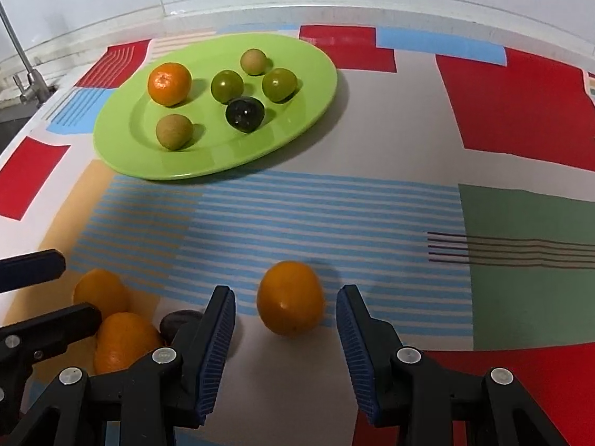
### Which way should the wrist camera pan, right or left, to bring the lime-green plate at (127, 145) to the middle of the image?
Left.

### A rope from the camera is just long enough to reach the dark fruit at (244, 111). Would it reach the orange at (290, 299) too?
Yes.

